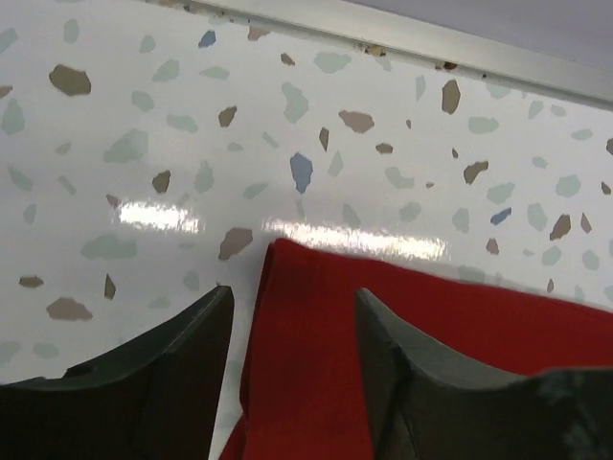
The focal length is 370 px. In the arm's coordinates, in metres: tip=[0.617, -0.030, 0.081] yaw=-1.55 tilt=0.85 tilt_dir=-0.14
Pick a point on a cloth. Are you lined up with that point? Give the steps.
Cloth: pixel (301, 385)
Going straight down, the gripper lands at: (277, 276)
Gap right in the picture ≈ 0.015 m
Gap up in the picture ≈ -0.062 m
Picture right, in the arm's axes = (cos(yaw), sin(yaw)) = (cos(-1.55), sin(-1.55)) = (0.021, -1.000)
Picture up, in the arm's axes = (-sin(yaw), cos(yaw)) = (1.000, 0.021)
Move = gap right × picture right + gap up × picture up = 0.015 × (0.021, -1.000) + (-0.062) × (1.000, 0.021) = (-0.062, -0.016) m
Goal = tip + move = (0.617, -0.030) + (-0.062, -0.016) = (0.555, -0.046) m
Length of the move = √((-0.062)² + (-0.016)²) = 0.064 m
Lined up (within 0.02 m)? 0.064 ≥ 0.02, so no
